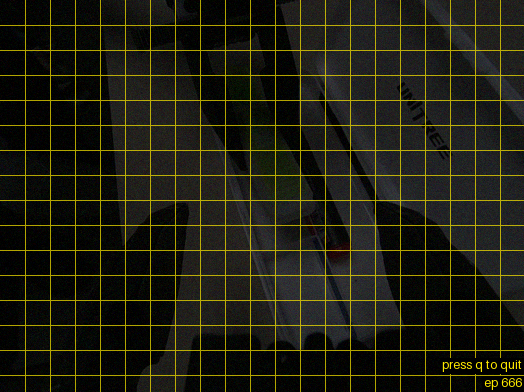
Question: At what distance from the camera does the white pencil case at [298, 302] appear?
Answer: I'd estimate 18.6cm.

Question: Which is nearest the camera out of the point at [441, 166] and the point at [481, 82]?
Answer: Should be the point at [481, 82].

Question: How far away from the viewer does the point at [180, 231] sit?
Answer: 11.3cm, roughly.

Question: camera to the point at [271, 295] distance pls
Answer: Estimated at 18.3cm.

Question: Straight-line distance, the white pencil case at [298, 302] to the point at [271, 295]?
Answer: I get 1.7cm.

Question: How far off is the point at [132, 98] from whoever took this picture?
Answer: I'd say 25.2cm.

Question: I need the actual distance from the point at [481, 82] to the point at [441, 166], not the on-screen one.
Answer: It's about 4.5cm.

